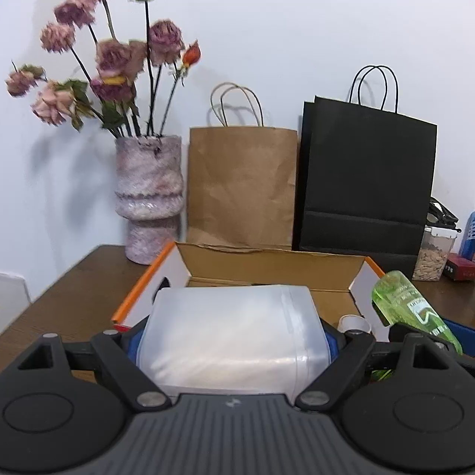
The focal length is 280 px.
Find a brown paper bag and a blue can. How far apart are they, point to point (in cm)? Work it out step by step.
Brown paper bag: pixel (240, 169), depth ≈ 49.3 cm
Blue can: pixel (473, 248), depth ≈ 53.0 cm
Difference in the image plane ≈ 63.1 cm
Depth difference = 53.0 - 49.3 = 3.7 cm
Straight-line distance = sqrt(difference in the image plane^2 + depth difference^2) = sqrt(63.1^2 + 3.7^2) = 63.2 cm
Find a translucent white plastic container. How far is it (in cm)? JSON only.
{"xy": [216, 339], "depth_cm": 10.3}
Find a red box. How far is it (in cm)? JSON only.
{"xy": [458, 268], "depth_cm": 48.5}
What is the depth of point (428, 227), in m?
0.453
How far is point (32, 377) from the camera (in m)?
0.056
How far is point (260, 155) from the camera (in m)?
0.481
